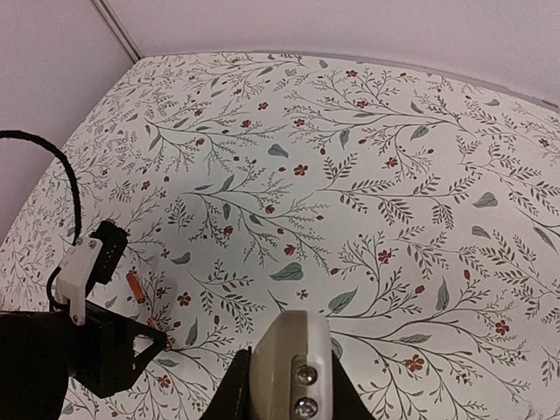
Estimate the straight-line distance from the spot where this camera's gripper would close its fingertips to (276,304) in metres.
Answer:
0.192

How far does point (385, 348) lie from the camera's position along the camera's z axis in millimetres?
234

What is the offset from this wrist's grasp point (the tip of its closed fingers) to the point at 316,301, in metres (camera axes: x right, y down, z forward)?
(0.032, 0.034, 0.179)

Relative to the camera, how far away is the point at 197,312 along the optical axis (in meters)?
0.297

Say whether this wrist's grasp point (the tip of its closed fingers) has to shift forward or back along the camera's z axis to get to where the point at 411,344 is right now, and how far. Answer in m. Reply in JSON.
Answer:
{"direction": "forward", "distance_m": 0.135}

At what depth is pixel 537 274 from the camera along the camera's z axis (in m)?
0.216

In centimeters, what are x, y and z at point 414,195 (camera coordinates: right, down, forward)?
(14.2, -1.5, 29.7)

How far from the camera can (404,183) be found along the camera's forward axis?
1.006 feet

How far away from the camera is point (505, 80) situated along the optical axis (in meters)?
0.334

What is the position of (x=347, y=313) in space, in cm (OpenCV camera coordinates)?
(6.1, 9.6, 25.9)

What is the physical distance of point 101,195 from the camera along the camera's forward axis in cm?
44.1

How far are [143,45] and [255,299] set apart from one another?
75.6 centimetres

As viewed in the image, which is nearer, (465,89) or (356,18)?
(465,89)

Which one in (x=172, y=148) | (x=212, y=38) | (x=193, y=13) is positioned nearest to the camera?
(x=172, y=148)

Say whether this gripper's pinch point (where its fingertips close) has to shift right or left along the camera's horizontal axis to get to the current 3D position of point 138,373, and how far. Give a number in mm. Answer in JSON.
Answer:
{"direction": "left", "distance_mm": 129}

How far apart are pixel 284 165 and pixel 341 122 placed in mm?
95

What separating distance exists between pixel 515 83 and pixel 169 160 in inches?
21.56

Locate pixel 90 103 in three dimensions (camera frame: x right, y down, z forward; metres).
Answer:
(-0.515, -0.285, 0.660)

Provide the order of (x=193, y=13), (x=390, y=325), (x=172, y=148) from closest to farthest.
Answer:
(x=390, y=325) < (x=172, y=148) < (x=193, y=13)

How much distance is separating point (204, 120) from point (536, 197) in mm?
475

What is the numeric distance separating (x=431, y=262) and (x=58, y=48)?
871mm

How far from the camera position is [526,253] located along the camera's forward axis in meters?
0.230

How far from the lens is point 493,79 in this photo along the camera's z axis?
34.4 centimetres

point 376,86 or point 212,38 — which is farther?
point 212,38

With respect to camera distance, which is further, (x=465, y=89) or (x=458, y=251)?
(x=465, y=89)

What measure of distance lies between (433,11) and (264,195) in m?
0.352

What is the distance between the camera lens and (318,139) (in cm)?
36.9
